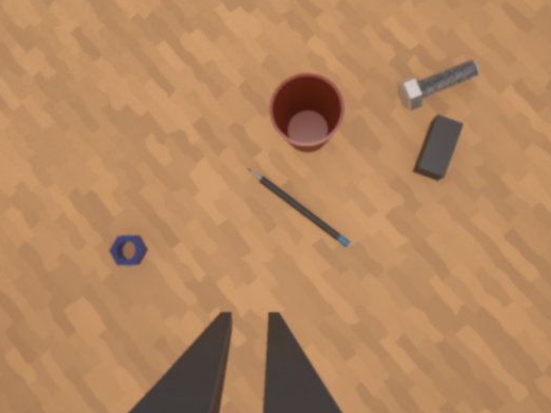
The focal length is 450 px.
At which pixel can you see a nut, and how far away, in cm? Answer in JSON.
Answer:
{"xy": [118, 250], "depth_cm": 49.7}

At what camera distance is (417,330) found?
1.557ft

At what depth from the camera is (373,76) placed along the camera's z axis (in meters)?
0.50

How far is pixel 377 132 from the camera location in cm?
49.6

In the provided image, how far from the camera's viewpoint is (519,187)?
18.83 inches

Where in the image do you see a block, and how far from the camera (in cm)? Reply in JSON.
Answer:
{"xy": [437, 147], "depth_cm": 46.1}

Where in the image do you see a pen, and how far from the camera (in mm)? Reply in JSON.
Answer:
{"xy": [301, 209], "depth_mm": 487}

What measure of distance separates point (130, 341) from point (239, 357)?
0.396 feet

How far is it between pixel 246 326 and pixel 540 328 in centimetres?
30.6

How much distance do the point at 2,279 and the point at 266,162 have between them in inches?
12.72

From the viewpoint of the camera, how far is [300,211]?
1.601ft

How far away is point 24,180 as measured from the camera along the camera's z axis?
0.53 metres

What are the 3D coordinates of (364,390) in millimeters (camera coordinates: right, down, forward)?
(93, 190, 474)

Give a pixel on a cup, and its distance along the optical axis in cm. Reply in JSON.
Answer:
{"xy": [306, 111], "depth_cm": 50.1}

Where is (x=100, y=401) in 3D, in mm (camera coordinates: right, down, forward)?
(-187, 209, 496)

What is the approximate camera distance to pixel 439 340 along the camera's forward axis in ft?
1.55

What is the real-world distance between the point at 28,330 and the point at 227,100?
336mm

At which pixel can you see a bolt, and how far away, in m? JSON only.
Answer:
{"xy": [434, 83], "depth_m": 0.472}

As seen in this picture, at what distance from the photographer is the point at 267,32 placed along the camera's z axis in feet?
1.70
